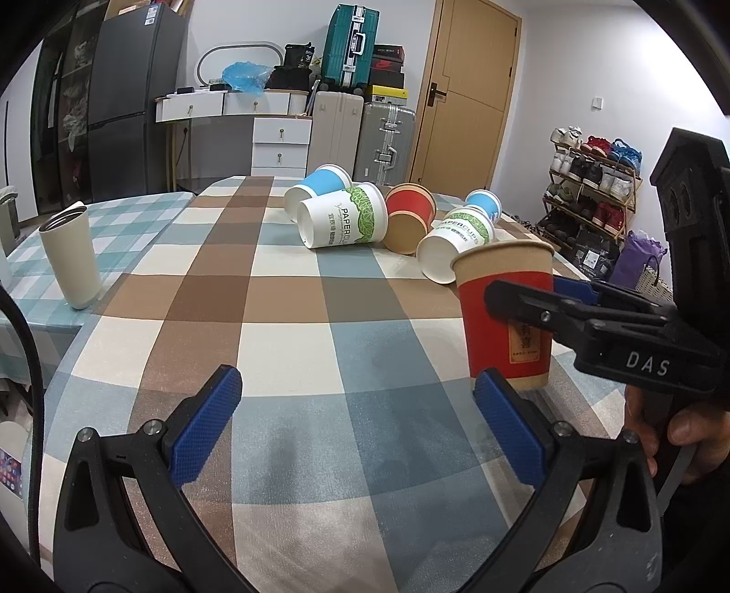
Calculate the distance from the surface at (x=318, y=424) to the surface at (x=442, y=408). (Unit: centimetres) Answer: 7.7 cm
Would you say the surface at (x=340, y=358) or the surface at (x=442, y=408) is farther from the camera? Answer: the surface at (x=340, y=358)
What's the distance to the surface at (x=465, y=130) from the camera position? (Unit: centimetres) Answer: 224.3 cm
